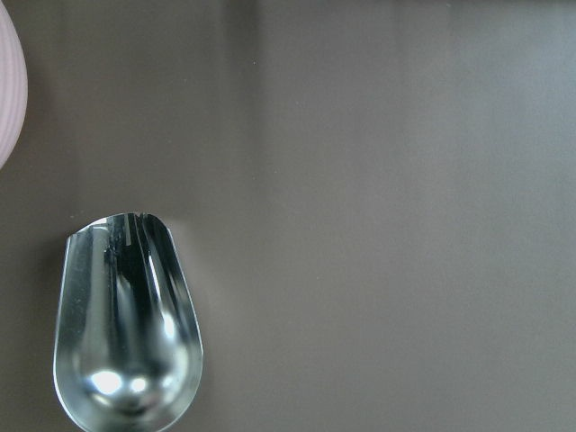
Pixel [553, 156] lies at roughly 0.316 meters from the camera.
The camera depth at pixel [352, 132] is 0.306 meters.
In the real scene, pixel [370, 164] and pixel [555, 310] are separated by 0.187 meters, point to point.
Pixel [555, 310] has a depth from the camera of 0.325 meters.
From where the picture was taken, pixel [463, 136] is about 0.311 meters away.
From the viewpoint of this photo, pixel [300, 307] is 0.314 meters away.
A string stretched from pixel [463, 136] to pixel [300, 307] would measure 0.177 meters.
Measured from the camera, pixel [370, 164] is 0.309 meters away.
